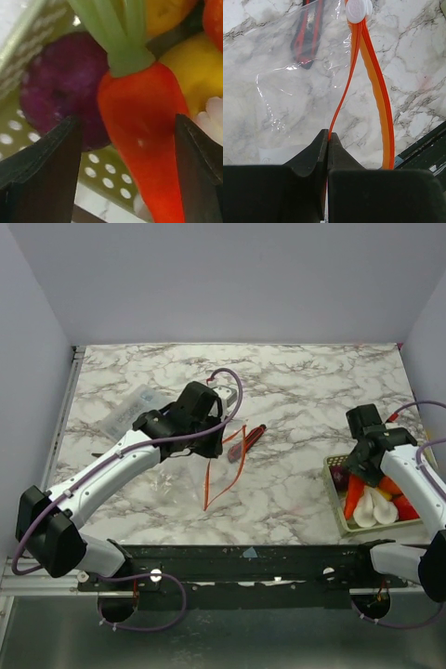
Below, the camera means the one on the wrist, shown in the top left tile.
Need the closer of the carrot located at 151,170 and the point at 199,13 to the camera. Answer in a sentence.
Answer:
From the camera's viewpoint, the closer of the carrot located at 151,170 and the point at 199,13 is the carrot located at 151,170.
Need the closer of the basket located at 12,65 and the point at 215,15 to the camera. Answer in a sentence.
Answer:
From the camera's viewpoint, the closer of the basket located at 12,65 and the point at 215,15 is the point at 215,15.
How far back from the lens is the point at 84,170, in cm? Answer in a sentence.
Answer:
The camera is separated from the point at 84,170 by 21.7 cm.
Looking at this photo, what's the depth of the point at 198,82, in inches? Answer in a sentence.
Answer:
From the lens, the point at 198,82 is about 7.0 in away.
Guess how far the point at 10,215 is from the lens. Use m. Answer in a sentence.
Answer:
The point at 10,215 is at a depth of 0.072 m.
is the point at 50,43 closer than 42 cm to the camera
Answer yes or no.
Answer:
Yes.
